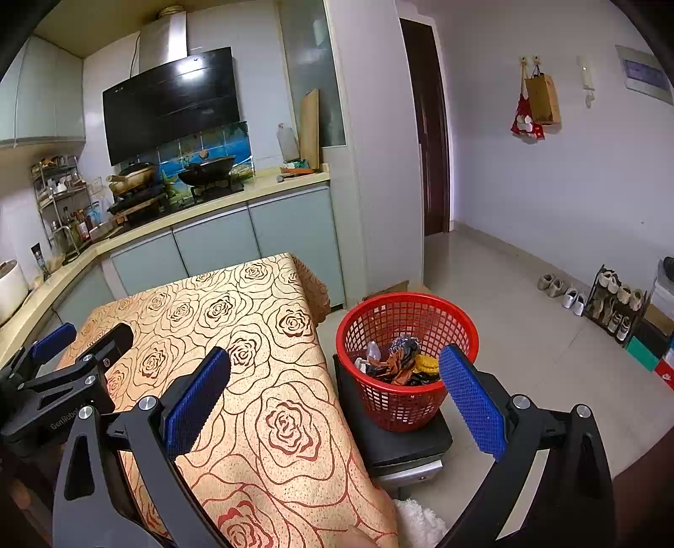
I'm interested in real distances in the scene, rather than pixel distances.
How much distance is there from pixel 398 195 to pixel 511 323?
94.3cm

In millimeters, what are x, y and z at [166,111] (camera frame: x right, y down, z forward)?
(-959, -945, 1014)

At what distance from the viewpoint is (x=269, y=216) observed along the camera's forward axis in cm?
111.6

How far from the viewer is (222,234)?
1.065 m

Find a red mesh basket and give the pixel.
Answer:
(405, 337)

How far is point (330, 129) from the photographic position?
3.224 feet

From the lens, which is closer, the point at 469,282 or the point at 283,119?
the point at 283,119

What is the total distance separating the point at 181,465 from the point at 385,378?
28.7cm

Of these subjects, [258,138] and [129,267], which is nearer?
[129,267]

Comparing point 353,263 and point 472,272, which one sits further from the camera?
point 472,272

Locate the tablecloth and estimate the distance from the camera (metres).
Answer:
[253, 337], 0.384 metres

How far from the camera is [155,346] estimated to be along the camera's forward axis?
381mm

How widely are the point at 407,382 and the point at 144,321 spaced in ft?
1.763

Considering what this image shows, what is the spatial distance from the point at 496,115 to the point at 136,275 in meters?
2.505

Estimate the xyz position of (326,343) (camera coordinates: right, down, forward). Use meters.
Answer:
(-0.043, 0.342, 1.304)

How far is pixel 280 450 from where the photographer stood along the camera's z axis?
0.220 meters

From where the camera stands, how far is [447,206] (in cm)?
224.4

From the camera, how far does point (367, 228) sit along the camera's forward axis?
1.021m

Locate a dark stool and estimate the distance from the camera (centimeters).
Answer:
(405, 443), 37.0 centimeters

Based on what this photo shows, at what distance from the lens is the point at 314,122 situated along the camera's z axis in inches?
40.21
